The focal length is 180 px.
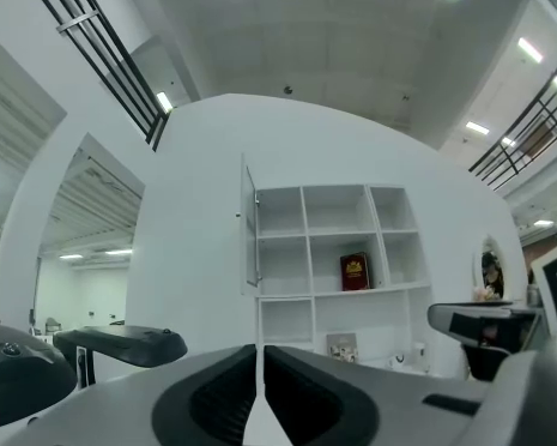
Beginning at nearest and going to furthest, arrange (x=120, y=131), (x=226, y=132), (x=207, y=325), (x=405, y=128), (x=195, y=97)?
(x=207, y=325) < (x=120, y=131) < (x=226, y=132) < (x=195, y=97) < (x=405, y=128)

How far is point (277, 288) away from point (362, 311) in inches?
22.43

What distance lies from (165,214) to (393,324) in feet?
6.368

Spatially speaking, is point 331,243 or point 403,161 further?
point 403,161

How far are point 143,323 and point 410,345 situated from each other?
76.05 inches

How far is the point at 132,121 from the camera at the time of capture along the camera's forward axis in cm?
167.6

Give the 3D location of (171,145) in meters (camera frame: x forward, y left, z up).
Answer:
(1.832, 1.181, 0.927)

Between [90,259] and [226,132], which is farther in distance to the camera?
[90,259]

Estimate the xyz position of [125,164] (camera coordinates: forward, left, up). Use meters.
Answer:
(1.323, 1.371, 0.595)

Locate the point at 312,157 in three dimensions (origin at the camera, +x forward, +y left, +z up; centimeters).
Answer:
(154.2, -28.8, 56.0)

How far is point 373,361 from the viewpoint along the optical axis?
86.8 centimetres

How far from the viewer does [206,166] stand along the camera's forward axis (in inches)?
63.00

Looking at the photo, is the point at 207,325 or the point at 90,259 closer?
the point at 207,325

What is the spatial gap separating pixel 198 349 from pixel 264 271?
69.6 centimetres

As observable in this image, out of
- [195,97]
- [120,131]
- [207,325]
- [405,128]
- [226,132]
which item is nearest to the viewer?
[207,325]

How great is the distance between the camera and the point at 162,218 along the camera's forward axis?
1.395m

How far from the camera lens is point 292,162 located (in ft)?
5.004

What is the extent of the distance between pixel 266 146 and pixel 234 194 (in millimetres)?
573

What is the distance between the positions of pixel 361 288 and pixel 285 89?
506.5 centimetres

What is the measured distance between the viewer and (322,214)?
1.318 meters

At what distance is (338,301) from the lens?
1052 mm

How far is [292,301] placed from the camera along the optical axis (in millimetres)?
1049

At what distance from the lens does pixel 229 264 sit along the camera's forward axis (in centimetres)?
117.2
